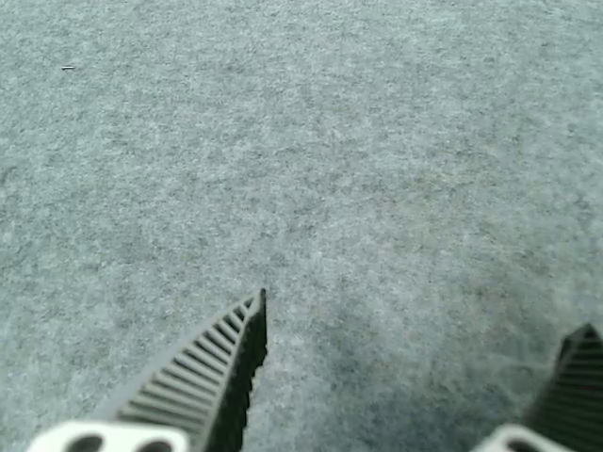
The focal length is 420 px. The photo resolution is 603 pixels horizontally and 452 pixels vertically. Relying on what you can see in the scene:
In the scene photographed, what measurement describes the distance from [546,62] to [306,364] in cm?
23.4

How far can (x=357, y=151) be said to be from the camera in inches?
9.33

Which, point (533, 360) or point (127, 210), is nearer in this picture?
point (533, 360)

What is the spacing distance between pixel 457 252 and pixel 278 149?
11.2 centimetres

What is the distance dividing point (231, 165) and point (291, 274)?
3.09 inches

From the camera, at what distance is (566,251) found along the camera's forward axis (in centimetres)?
19.2

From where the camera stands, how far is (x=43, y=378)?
186mm

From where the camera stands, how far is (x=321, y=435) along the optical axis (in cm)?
16.2

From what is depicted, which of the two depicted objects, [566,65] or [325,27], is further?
[325,27]

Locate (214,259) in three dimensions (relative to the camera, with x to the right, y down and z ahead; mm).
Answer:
(-42, 17, 209)

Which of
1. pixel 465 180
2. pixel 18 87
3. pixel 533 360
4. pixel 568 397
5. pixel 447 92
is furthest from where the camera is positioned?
pixel 18 87

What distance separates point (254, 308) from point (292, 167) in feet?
0.434

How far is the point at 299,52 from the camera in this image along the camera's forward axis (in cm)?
29.1

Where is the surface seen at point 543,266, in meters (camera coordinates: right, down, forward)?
(0.108, 0.018, 0.190)

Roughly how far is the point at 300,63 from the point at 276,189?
0.346 feet

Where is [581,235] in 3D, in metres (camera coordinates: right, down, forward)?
(0.130, 0.005, 0.196)

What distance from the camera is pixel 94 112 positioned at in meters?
0.277

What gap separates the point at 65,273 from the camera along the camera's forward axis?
21.4cm

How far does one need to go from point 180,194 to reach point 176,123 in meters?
0.056

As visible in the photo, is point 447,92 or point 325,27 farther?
point 325,27

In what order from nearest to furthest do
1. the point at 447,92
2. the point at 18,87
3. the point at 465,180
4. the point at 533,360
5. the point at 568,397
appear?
the point at 568,397
the point at 533,360
the point at 465,180
the point at 447,92
the point at 18,87

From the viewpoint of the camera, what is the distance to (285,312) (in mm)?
190

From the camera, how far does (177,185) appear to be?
0.776 ft
